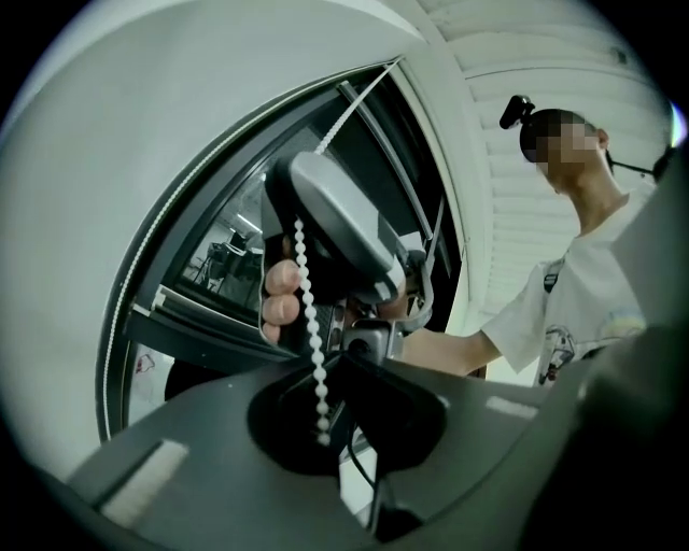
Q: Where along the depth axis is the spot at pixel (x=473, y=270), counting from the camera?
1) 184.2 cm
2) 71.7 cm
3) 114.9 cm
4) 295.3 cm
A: 1
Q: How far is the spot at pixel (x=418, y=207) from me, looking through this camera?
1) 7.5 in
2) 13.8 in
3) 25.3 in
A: 3
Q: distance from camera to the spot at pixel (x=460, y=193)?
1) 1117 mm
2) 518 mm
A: 1
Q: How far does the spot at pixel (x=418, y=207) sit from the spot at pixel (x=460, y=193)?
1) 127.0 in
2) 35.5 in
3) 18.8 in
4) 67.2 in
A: 2
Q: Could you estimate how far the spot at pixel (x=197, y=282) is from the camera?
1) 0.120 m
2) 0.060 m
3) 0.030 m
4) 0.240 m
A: 4
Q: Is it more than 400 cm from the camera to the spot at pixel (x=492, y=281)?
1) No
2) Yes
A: 1
